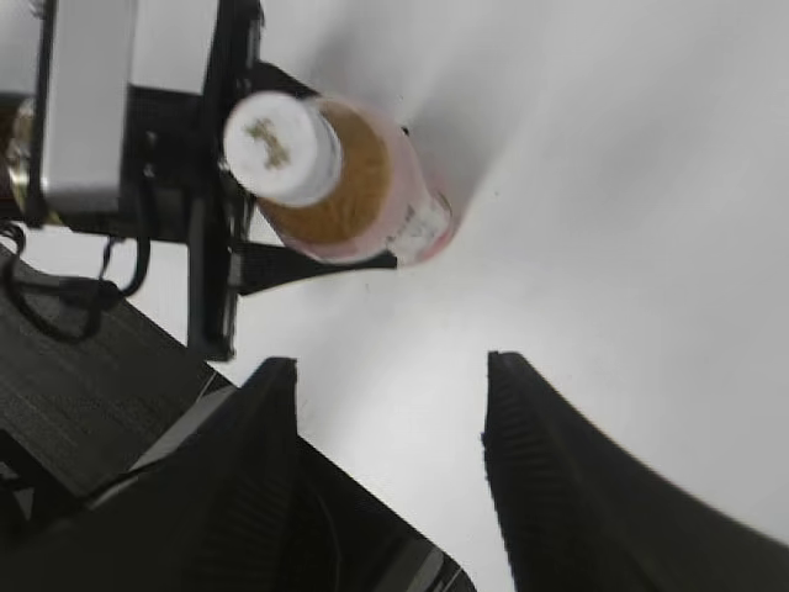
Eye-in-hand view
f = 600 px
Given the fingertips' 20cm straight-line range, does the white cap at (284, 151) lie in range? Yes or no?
Yes
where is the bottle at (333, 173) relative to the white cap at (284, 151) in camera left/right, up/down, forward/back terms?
1.3cm to the right, then 0.4cm down, then 1.8cm forward
